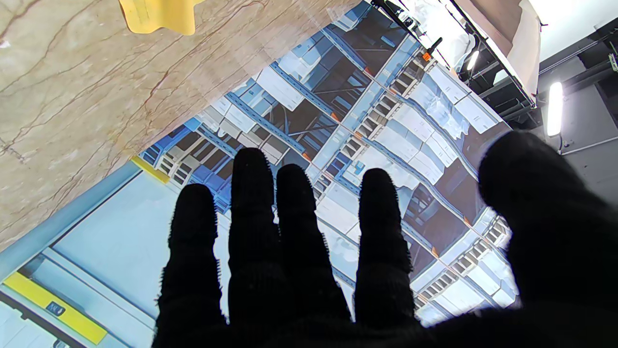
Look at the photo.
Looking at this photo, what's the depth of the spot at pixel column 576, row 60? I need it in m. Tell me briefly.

Roughly 3.372 m from the viewpoint.

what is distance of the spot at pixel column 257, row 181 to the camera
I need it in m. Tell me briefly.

Looks like 0.107 m.

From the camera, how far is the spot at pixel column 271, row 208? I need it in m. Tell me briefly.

Estimated at 0.104 m.

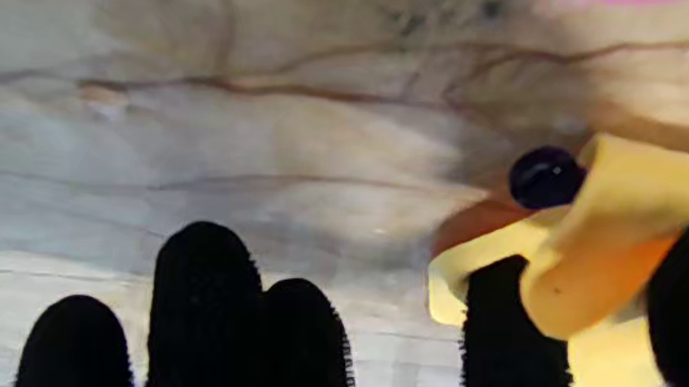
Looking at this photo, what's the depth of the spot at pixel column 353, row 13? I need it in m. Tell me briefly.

Roughly 0.087 m from the viewpoint.

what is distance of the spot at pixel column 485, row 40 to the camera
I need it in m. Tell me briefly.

Looks like 0.090 m.

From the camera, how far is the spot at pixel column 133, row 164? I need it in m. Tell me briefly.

Estimated at 0.121 m.

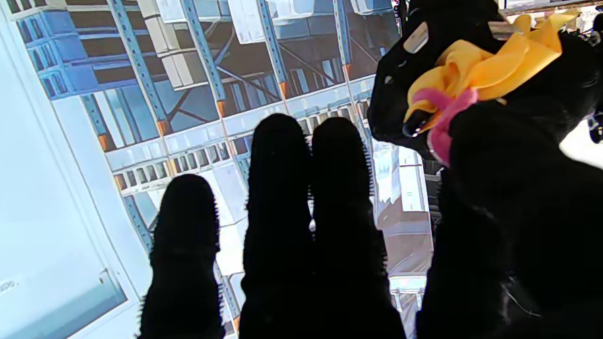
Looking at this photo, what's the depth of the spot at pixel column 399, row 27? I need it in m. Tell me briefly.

Roughly 1.047 m from the viewpoint.

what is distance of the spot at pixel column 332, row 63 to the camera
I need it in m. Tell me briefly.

Looks like 0.790 m.

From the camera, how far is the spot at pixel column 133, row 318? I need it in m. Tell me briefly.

Estimated at 0.467 m.

